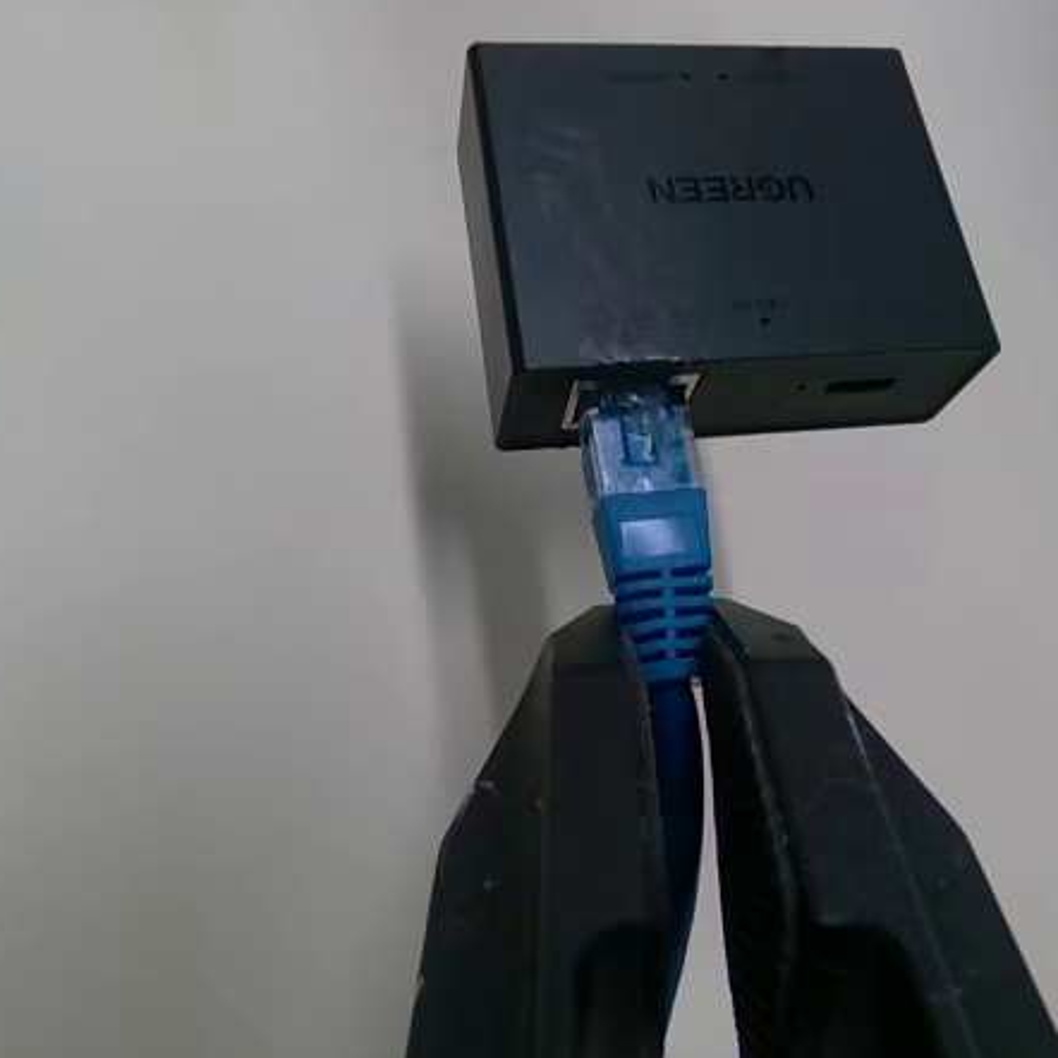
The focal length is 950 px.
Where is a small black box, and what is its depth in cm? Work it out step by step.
Position in the image: (721, 226)
Edge pixels: (715, 47), (741, 434)
Size in the image = √((741 − 715)² + (434 − 47)²) = 388 px
True size ≈ 4.6 cm
Distance = focal length × true size / size in the image = 950 × 4.6 / 388 = 11.3 cm
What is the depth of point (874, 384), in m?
0.109
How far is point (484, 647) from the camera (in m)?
0.159
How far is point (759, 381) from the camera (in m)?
0.104
